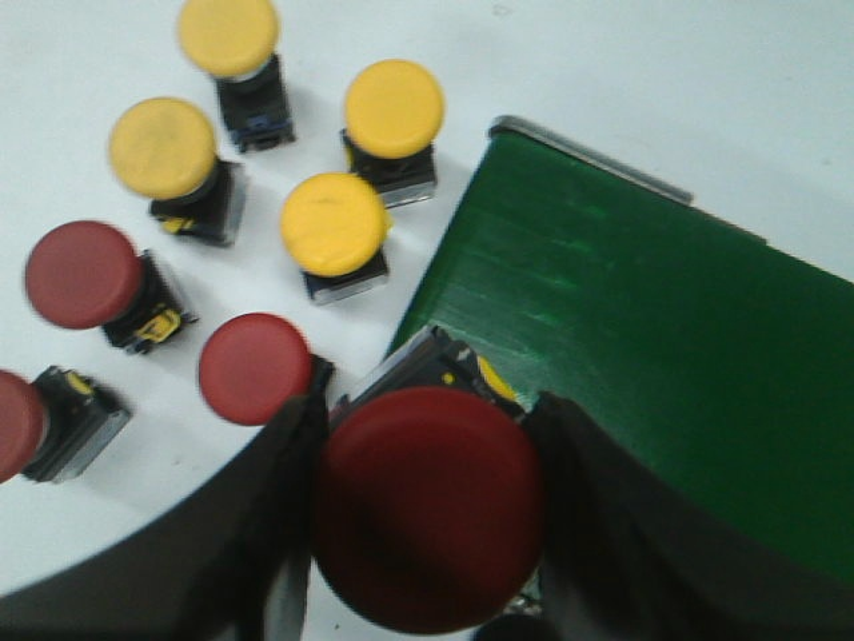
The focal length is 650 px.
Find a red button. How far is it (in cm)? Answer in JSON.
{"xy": [256, 359], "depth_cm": 22.6}
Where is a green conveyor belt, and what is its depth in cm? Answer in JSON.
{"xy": [606, 294], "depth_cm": 24.2}
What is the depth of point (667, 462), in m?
0.232
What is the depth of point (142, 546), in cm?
7.2
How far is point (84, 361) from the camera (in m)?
0.298
